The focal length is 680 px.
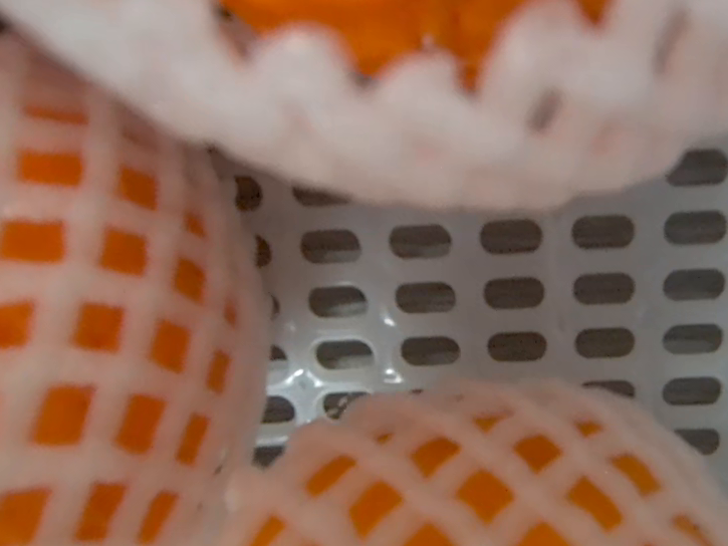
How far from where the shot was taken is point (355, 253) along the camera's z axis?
0.405 feet

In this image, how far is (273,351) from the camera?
132 mm

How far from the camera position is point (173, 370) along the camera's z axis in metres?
0.09

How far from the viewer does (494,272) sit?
0.382ft

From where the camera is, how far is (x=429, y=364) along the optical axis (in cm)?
12.4

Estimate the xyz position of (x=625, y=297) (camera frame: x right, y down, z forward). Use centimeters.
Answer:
(4.6, 0.4, 11.2)

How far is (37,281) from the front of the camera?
3.00 inches

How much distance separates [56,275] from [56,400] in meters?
0.01

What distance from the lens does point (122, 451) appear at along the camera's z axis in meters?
0.08

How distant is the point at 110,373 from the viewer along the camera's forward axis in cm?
8.0

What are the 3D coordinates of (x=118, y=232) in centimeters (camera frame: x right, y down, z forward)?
(-2.5, -0.4, 8.3)

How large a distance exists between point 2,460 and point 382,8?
54 mm

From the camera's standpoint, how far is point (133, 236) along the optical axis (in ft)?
0.28

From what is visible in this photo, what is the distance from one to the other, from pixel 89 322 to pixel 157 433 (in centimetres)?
1.5

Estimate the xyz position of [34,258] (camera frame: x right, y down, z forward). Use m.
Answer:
(-0.031, -0.001, 0.076)
